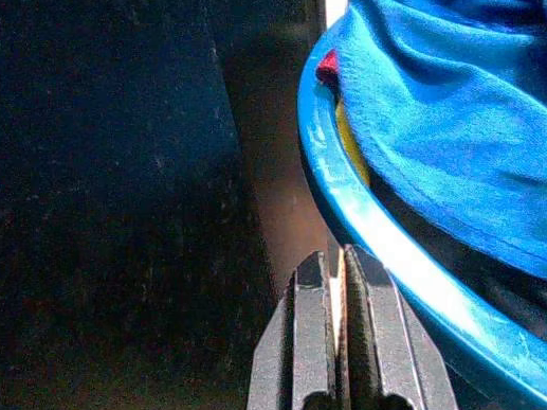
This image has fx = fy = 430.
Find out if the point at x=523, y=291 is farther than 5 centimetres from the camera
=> Yes.
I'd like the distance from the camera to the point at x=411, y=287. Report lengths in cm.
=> Roughly 12 centimetres.
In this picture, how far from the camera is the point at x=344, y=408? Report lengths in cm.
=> Roughly 8 centimetres.
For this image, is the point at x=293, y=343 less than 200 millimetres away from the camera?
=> Yes.
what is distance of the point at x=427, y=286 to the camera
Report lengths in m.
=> Roughly 0.12 metres.
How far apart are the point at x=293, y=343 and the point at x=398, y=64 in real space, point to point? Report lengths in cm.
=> Roughly 13 centimetres.
